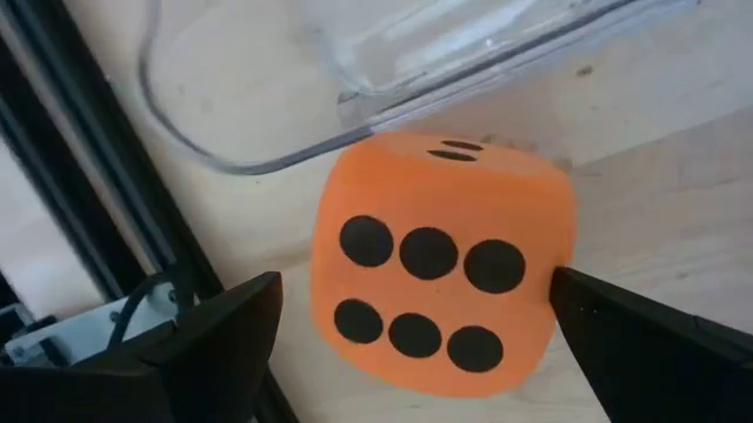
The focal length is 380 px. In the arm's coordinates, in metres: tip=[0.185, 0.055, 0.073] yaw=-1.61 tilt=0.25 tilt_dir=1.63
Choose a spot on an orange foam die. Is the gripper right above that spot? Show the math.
Orange foam die: at (441, 276)
Where the gripper would land: (414, 281)
Gap right in the image ≈ 0.008 m
Gap up in the image ≈ 0.002 m
Image right, in the arm's axes = (cos(yaw), sin(yaw)) = (cos(-1.61), sin(-1.61)) = (-0.039, -0.999)
Image up, in the arm's axes = (-sin(yaw), cos(yaw)) = (0.999, -0.039)
Move = gap right × image right + gap up × image up = 0.008 × (-0.039, -0.999) + 0.002 × (0.999, -0.039) = (0.002, -0.008) m
Target = tip + move = (0.185, 0.055) + (0.002, -0.008) = (0.187, 0.047) m
Length of the move = √(0.002² + (-0.008)²) = 0.008 m
Lined up (within 0.02 m)? 0.008 < 0.02, so yes
